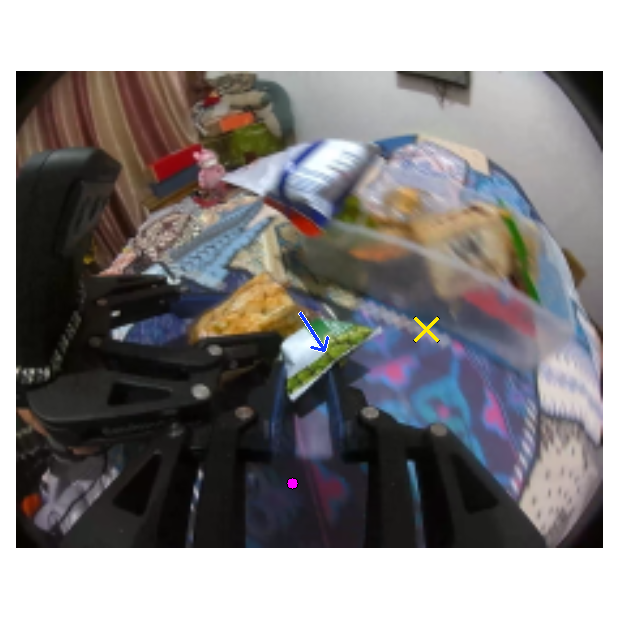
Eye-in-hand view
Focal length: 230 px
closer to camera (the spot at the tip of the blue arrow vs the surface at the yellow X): spot at the tip of the blue arrow
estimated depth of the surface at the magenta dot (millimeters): 108
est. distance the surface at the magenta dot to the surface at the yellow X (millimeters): 152
